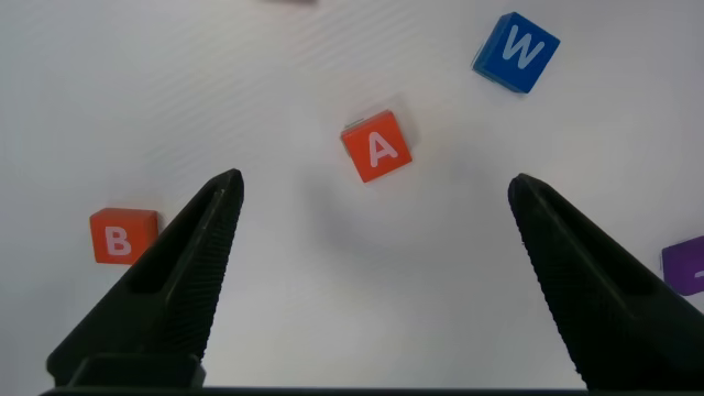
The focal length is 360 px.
[request] Estimate the distance that separates the spot at pixel (314,349) and the block seen at (377,147). Use m. A rough figure will do. Answer in JSON.
[reply] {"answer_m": 0.15}
[request] If I'm looking through this camera, how far away is the white worktop seen at (329,287)? Use m. A rough figure will do. Answer in JSON.
[reply] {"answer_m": 0.23}
[request] If I'm looking through this camera, how far away is the spot at pixel (314,349)? Use m. A rough figure will do. Answer in JSON.
[reply] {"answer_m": 0.25}
